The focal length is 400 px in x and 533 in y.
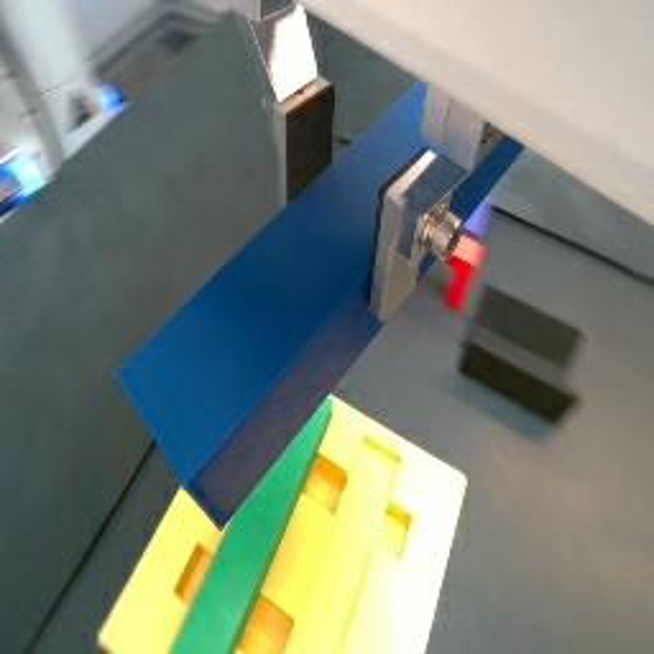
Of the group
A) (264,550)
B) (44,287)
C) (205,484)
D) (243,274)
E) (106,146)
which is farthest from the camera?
(106,146)

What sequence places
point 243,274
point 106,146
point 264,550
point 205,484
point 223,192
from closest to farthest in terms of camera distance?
point 205,484, point 243,274, point 264,550, point 106,146, point 223,192

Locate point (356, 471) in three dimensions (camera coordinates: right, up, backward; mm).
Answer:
(34, -99, -372)

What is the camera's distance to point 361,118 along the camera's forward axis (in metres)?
0.650

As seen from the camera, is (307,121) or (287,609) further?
(287,609)

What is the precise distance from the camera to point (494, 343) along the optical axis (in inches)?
19.27

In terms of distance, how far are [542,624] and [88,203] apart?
0.528 meters

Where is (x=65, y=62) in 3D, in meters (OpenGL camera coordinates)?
(-0.315, 0.249, -0.492)

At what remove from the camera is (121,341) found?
41.1 centimetres

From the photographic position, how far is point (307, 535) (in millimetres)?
343

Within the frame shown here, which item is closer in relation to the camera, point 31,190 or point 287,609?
point 287,609

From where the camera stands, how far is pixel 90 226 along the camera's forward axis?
0.397m

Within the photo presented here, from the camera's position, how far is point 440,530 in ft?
1.136

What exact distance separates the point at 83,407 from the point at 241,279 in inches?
12.65

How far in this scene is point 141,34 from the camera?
823 mm

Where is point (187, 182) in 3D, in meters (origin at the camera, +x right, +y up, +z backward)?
(-0.155, 0.131, -0.471)

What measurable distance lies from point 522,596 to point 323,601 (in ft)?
0.638

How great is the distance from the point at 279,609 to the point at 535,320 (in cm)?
37.5

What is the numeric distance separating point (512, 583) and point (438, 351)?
0.661 ft

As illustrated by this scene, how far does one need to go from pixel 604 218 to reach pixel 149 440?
24.43 inches

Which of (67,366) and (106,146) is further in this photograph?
(106,146)

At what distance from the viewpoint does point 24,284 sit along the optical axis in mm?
356

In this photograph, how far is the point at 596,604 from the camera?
0.370 m
